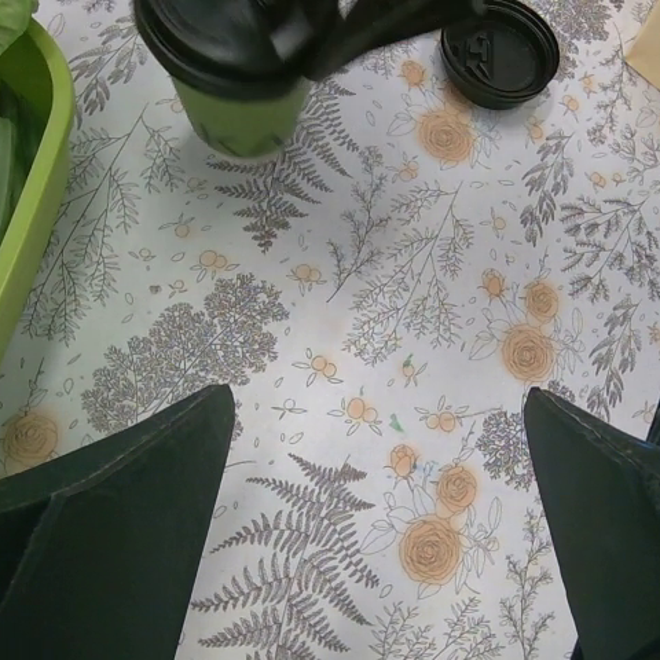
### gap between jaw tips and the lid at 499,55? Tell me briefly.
36.6 cm away.

